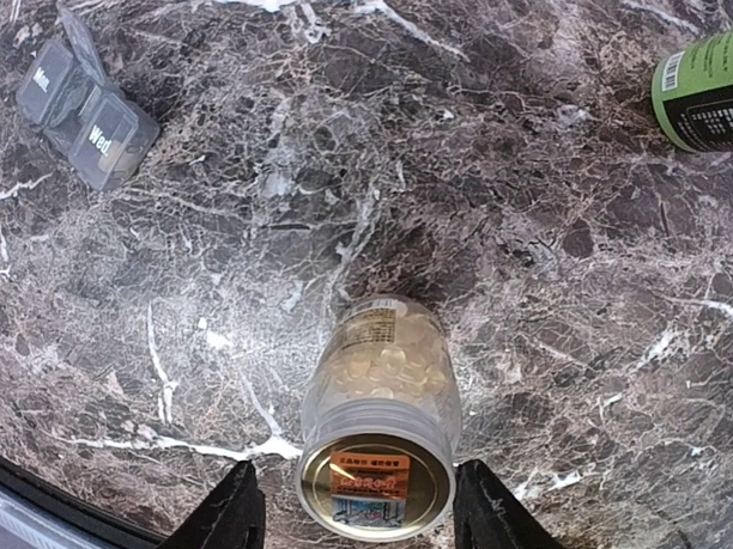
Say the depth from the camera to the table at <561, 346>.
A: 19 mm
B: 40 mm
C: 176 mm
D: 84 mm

C

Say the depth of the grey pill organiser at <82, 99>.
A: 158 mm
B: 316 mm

A

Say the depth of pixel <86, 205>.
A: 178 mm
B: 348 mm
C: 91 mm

A

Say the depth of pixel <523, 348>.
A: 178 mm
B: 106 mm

A

